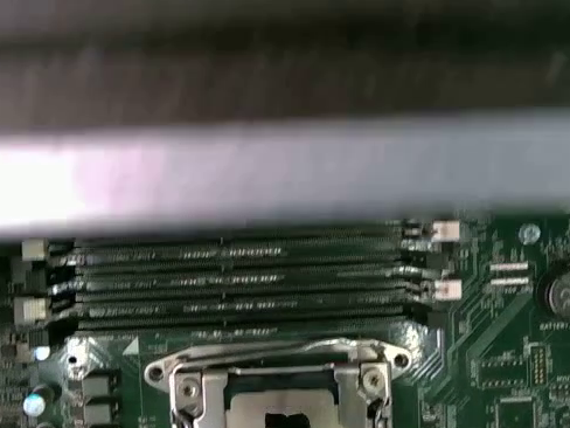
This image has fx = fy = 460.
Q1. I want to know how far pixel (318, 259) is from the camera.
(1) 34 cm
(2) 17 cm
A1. 2

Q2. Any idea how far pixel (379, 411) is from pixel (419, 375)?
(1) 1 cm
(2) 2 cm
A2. 2

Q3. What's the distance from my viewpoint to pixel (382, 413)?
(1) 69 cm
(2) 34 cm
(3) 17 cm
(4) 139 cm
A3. 3

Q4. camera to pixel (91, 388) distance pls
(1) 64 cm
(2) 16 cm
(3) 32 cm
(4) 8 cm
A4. 2

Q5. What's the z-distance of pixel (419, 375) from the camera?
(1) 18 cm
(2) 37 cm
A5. 1

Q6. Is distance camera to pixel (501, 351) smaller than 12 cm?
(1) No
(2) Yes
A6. 1

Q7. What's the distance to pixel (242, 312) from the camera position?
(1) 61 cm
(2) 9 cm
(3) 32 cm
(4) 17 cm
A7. 4

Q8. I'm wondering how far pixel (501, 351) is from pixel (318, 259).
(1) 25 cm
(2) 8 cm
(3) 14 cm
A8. 2

